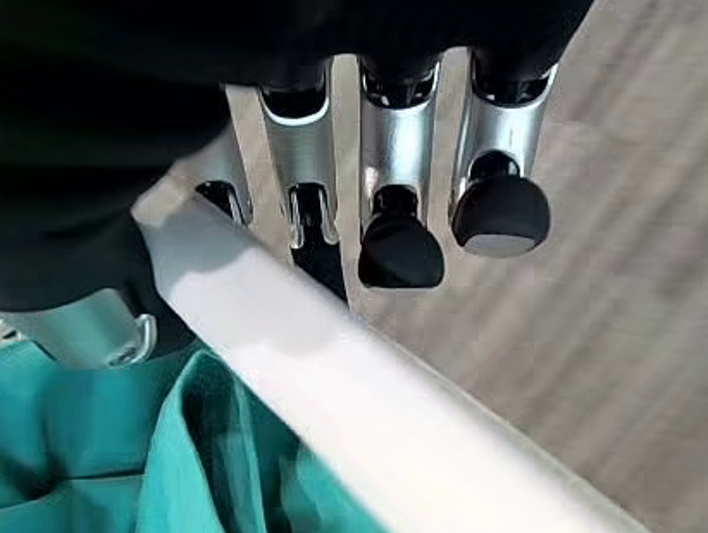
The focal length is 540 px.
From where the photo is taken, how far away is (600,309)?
2.595ft

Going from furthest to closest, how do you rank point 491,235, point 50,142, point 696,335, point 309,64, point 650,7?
point 650,7, point 696,335, point 491,235, point 309,64, point 50,142

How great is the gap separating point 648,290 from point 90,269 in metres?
0.810

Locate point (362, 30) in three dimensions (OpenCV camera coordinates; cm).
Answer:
(0.1, -2.9, 7.3)

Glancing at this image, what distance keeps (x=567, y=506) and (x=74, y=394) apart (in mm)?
107

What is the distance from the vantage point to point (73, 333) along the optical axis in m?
0.078

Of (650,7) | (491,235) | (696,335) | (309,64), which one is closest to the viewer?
(309,64)

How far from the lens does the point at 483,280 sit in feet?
3.153

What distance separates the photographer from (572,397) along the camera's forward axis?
2.525 feet

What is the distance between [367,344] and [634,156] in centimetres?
86.3

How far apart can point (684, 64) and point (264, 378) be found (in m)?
0.917

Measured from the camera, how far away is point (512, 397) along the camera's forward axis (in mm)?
836

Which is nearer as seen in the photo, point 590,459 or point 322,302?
point 322,302

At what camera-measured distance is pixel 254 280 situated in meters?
0.082

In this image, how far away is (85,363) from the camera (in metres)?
0.086

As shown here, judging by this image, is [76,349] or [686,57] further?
[686,57]

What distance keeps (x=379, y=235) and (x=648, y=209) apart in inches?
30.37

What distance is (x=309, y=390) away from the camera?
75 mm

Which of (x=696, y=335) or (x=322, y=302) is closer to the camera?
(x=322, y=302)

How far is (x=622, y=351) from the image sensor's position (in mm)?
746

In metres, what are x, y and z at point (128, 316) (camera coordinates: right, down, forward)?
(-0.034, 0.007, 0.080)

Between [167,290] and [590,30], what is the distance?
1025mm

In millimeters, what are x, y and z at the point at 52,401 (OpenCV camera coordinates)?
(-70, 31, 123)
